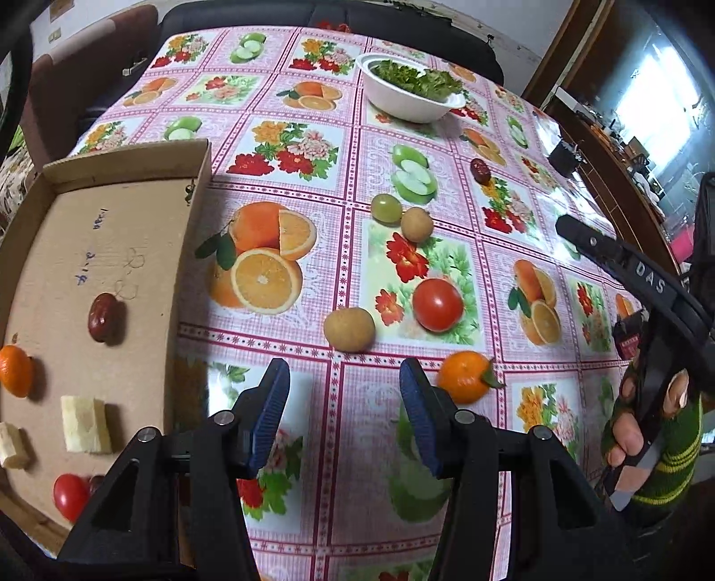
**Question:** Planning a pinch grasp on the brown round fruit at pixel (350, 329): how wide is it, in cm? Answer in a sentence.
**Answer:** In reality, the brown round fruit at pixel (350, 329) is 3 centimetres wide.

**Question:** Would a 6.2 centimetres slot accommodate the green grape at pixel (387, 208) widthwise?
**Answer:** yes

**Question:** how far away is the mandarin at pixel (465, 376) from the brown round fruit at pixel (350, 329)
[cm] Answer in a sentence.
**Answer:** The brown round fruit at pixel (350, 329) and the mandarin at pixel (465, 376) are 7 centimetres apart.

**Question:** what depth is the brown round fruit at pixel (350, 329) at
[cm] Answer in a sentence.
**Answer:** Seen from the camera, the brown round fruit at pixel (350, 329) lies at a depth of 15 centimetres.

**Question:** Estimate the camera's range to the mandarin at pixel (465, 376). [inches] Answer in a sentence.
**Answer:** The distance from the camera to the mandarin at pixel (465, 376) is 5 inches.

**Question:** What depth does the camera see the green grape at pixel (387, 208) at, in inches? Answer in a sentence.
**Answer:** The distance from the camera to the green grape at pixel (387, 208) is 8 inches.

